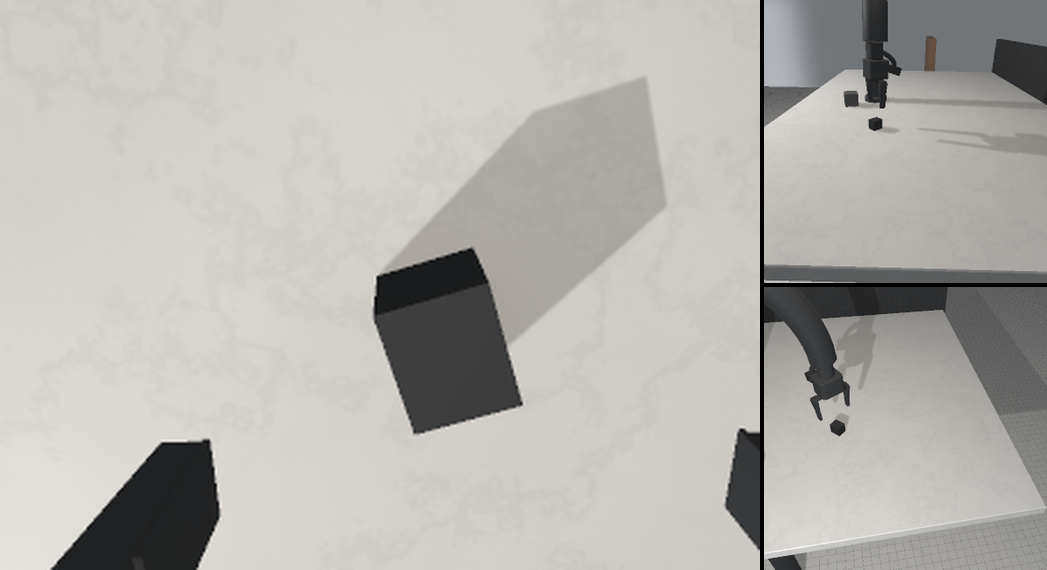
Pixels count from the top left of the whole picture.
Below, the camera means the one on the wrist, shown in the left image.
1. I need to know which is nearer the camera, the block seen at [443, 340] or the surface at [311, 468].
block seen at [443, 340]
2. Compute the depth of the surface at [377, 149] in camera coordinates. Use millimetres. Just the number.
150
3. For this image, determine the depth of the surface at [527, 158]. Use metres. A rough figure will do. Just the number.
0.15
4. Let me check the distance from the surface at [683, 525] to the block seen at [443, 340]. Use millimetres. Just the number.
116
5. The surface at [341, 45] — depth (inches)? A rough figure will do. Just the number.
6
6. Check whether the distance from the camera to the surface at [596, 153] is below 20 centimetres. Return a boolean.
true
